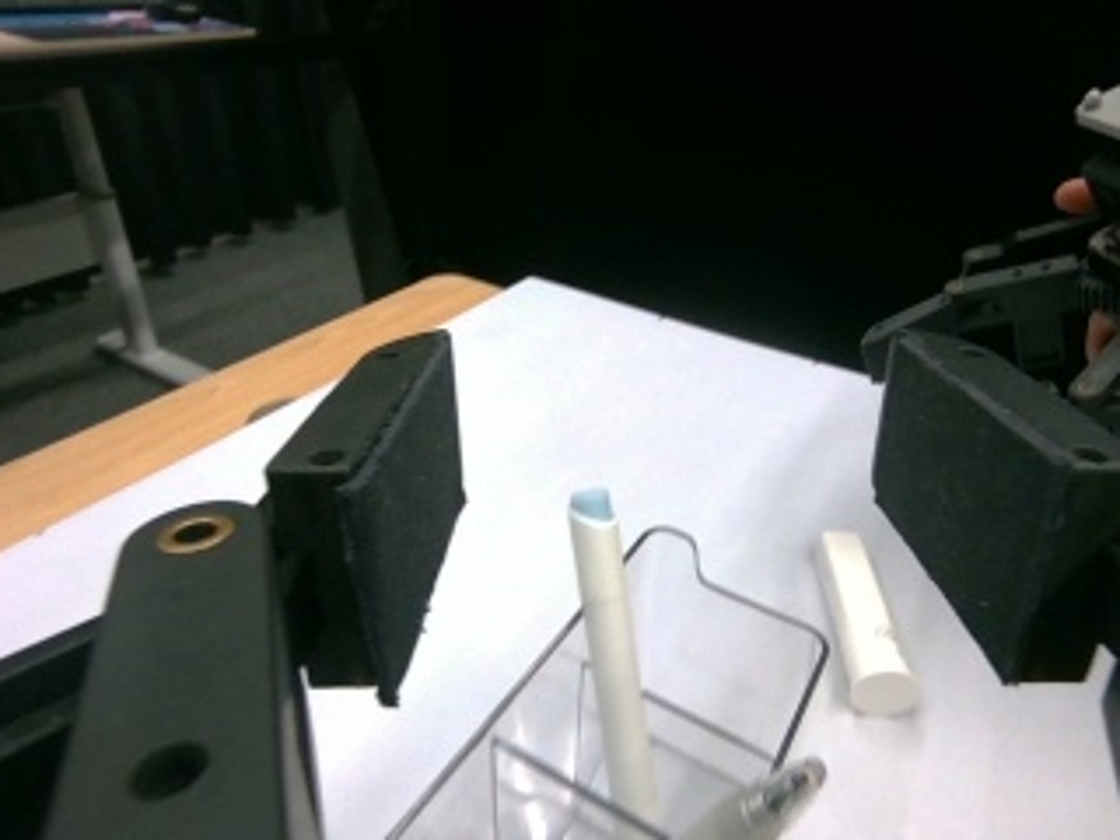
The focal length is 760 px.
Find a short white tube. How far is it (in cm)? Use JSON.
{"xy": [862, 621], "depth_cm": 31.5}
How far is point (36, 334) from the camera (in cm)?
194.1
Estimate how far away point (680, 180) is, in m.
0.890
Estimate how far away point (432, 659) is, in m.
0.313
